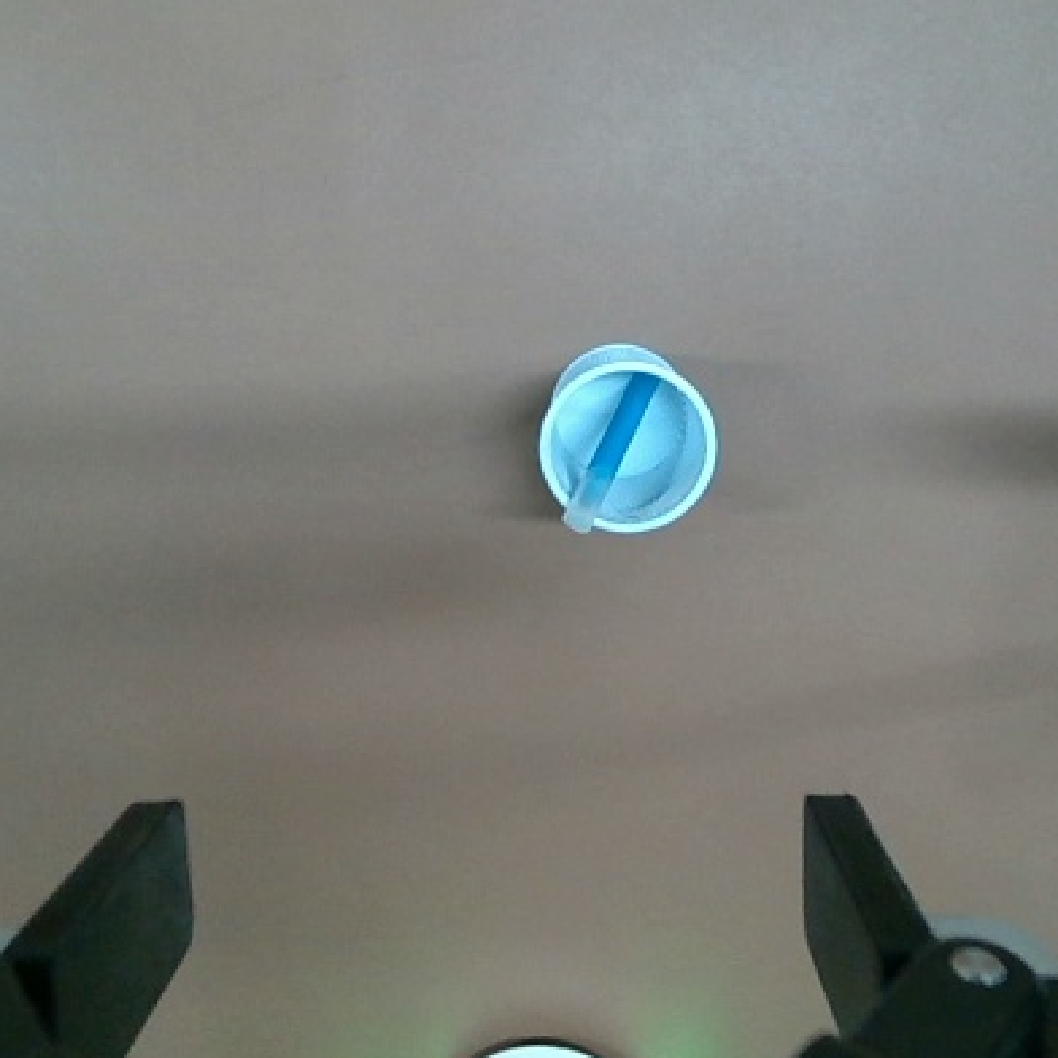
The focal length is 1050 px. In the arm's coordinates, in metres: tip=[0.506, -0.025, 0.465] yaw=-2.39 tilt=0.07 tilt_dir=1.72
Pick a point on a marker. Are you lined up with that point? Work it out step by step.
Marker: at (616, 446)
Where the gripper would land: (567, 405)
Error right in the image ≈ 0.027 m
Error up in the image ≈ -0.020 m
Image right, in the arm's axes = (cos(yaw), sin(yaw)) = (cos(-2.39), sin(-2.39)) = (-0.731, -0.683)
Image up, in the arm's axes = (-sin(yaw), cos(yaw)) = (0.683, -0.731)
Move = error right × image right + error up × image up = 0.027 × (-0.731, -0.683) + (-0.020) × (0.683, -0.731) = (-0.033, -0.004) m
Goal = tip + move = (0.506, -0.025) + (-0.033, -0.004) = (0.473, -0.029) m
Distance to move = √((-0.033)² + (-0.004)²) = 0.033 m
Lined up (within 0.02 m)? 0.033 ≥ 0.02, so no
